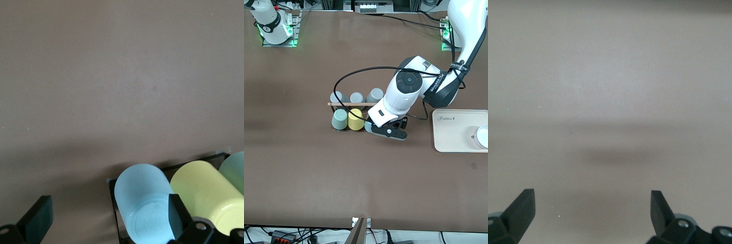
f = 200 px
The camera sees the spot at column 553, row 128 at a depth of 55 centimeters.
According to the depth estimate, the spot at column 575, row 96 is 54 centimeters from the camera.
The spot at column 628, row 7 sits 52 centimeters from the camera.
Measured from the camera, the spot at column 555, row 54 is 53 centimeters away.
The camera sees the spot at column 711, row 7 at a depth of 52 centimeters.
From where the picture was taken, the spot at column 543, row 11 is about 51 centimeters away.
